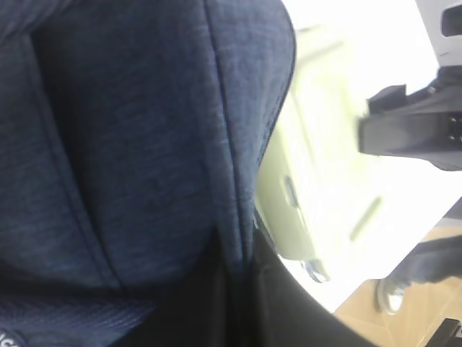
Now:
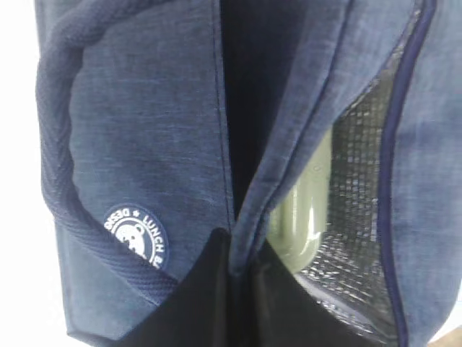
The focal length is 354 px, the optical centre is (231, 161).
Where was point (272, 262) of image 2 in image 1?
on the gripper
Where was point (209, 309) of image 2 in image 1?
on the gripper
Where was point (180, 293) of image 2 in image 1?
on the gripper
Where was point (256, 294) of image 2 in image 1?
on the gripper
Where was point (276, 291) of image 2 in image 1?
on the gripper
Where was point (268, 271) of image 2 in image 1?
on the gripper
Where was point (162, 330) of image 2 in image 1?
on the gripper
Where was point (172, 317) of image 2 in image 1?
on the gripper
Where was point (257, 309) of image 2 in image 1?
on the gripper
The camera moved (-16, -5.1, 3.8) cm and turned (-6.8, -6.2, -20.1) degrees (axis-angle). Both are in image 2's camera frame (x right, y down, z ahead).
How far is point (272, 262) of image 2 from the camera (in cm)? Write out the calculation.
Same point in image 1: it moves with the camera, so can't triangulate
Estimated depth: about 9.5 cm
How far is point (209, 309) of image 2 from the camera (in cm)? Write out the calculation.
Same point in image 1: it moves with the camera, so can't triangulate
Estimated depth: about 7.3 cm
